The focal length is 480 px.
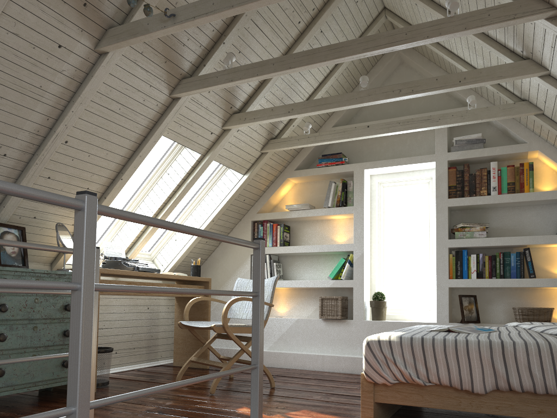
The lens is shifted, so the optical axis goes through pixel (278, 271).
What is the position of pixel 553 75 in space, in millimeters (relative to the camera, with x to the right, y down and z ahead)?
(1510, -1072, 2626)

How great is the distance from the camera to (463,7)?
2735mm

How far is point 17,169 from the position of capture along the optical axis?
2.69m

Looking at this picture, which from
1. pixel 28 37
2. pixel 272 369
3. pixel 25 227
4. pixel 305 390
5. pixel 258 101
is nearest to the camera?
pixel 28 37

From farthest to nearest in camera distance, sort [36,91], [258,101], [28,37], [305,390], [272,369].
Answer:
1. [272,369]
2. [258,101]
3. [305,390]
4. [36,91]
5. [28,37]

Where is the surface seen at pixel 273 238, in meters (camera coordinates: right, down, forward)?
(-0.05, -0.32, 4.59)

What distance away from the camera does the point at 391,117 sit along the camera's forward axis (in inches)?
171

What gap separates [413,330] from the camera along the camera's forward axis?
2.57 m

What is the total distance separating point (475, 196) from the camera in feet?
12.6

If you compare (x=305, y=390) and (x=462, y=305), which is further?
(x=462, y=305)

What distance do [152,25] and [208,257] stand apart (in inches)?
110

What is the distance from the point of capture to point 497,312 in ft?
12.6

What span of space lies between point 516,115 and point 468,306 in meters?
1.43

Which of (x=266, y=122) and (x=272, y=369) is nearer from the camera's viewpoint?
(x=266, y=122)

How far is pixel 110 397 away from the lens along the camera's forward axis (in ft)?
3.48

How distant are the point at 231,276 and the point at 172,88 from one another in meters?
2.14

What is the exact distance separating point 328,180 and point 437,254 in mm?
1292

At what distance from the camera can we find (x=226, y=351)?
4.63m

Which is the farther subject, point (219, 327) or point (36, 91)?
point (219, 327)

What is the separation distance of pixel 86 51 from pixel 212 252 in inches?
103

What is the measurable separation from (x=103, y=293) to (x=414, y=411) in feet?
6.93

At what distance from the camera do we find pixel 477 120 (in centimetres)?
332

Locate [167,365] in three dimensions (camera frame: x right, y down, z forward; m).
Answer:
(-1.02, 0.87, 4.40)
